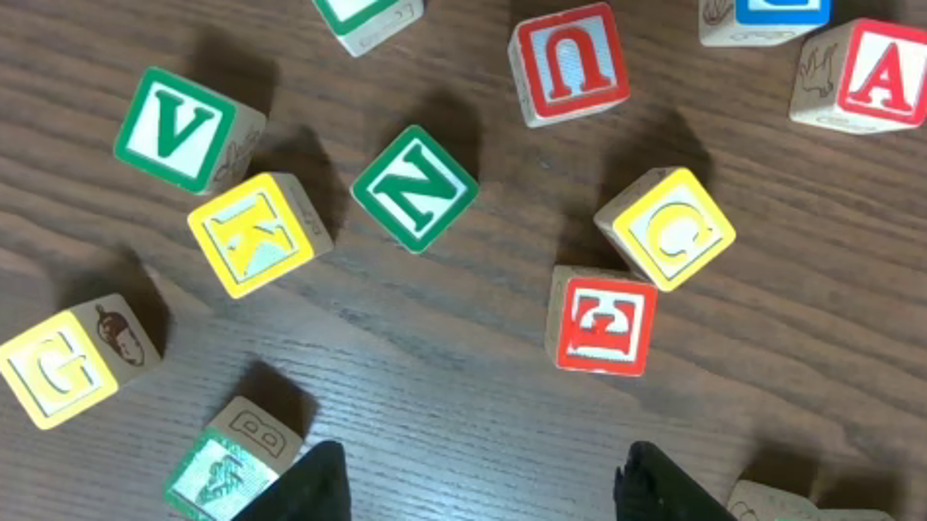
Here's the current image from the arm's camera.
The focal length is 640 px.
Prompt: If the photo were rotated 90 degrees clockwise, which would be further left: the wooden block at <80, 354> or the green-framed cube at <416, 188>?
A: the wooden block B: the green-framed cube
Response: A

Prompt: To make the green-framed cube at <416, 188> bump the wooden block at <80, 354> by a sideways shove, should the shove go rightward or leftward, as the camera sees it?
A: rightward B: leftward
Response: B

Prompt: Rotating the picture 90 degrees counterclockwise, which would sit farther left, the green-framed cube at <416, 188> or the wooden block at <80, 354>?
A: the wooden block B: the green-framed cube
Response: B

Prompt: If I'm looking into the lens and want the wooden block at <80, 354> moved next to the green-framed cube at <416, 188>, do I move it to my left or right?
A: left B: right
Response: A

